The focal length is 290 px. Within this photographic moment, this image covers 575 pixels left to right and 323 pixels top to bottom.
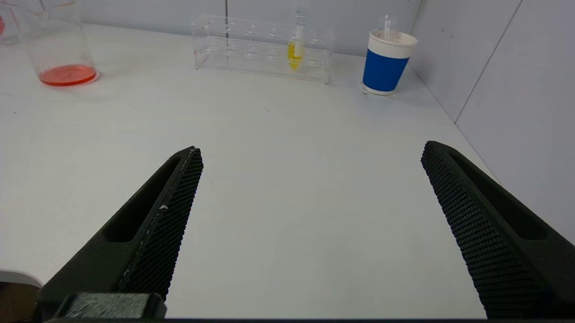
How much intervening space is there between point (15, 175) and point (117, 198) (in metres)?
0.10

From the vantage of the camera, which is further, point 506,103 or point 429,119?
point 429,119

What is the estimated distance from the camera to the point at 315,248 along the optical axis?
25.2cm

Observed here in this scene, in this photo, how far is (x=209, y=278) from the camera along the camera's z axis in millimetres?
221

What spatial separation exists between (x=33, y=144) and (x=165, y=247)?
33.4 cm

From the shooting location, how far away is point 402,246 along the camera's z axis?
0.862 ft

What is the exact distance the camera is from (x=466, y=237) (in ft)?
0.30

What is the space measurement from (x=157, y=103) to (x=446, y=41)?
48.2 centimetres

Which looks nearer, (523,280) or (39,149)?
(523,280)

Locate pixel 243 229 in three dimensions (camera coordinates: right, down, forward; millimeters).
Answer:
(-41, 57, 260)

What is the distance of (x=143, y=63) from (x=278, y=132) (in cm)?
30.0

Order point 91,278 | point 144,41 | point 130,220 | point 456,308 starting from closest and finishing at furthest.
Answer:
point 91,278
point 130,220
point 456,308
point 144,41

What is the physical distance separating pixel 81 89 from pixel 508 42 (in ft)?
1.88

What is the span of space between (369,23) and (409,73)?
0.472ft

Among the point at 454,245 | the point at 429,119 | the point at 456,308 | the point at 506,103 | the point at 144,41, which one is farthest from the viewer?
the point at 144,41

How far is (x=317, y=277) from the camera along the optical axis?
0.757 ft

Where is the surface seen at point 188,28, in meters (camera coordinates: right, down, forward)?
(-0.225, -0.307, 0.650)

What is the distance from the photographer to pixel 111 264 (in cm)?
7.1

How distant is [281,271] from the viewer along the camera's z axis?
232mm

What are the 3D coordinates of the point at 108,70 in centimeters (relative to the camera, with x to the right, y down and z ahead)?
(-29.4, -15.5, 47.2)

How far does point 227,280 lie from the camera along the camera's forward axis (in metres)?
0.22

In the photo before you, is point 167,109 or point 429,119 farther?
point 429,119

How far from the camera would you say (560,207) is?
273 millimetres
